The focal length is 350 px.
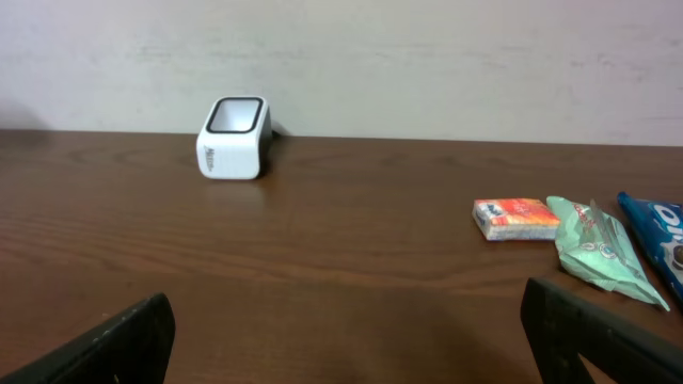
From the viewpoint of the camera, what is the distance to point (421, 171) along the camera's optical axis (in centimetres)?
50.6

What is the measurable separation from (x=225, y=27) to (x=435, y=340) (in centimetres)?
52.8

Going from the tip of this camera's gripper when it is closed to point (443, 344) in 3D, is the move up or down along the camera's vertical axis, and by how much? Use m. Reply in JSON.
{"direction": "down", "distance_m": 0.085}

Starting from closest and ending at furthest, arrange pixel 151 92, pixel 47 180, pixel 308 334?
pixel 308 334, pixel 47 180, pixel 151 92

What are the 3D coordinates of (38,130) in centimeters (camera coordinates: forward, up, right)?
(67.6, 11.8, -59.0)

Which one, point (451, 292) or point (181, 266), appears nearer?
point (451, 292)

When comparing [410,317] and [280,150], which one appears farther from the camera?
[280,150]

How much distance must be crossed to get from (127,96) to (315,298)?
0.548 meters

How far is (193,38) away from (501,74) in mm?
489

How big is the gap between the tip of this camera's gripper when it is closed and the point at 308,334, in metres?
0.202

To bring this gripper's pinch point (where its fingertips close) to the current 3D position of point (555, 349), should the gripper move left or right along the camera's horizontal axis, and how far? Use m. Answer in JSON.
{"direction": "right", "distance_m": 0.052}

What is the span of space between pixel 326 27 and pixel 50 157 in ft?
1.650

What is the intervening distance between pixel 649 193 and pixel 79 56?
0.899m

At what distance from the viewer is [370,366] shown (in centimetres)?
25.4

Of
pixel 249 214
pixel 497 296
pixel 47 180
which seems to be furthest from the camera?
pixel 47 180

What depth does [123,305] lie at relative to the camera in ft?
1.001

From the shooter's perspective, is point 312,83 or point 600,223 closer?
point 600,223

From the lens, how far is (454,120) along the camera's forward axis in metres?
0.575

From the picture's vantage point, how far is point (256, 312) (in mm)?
298

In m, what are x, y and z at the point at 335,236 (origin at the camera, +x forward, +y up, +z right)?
(0.384, -0.051, -0.003)

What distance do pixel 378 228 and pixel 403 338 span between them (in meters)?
0.142

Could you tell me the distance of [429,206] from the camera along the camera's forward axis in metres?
0.430

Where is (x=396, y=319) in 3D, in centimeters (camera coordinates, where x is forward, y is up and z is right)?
(28.9, -10.8, 4.9)

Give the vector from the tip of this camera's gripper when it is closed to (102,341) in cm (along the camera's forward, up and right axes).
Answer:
(-2.6, 0.4, -4.7)

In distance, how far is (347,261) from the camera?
1.144ft

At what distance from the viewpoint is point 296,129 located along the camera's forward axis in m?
0.617

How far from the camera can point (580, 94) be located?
534 mm
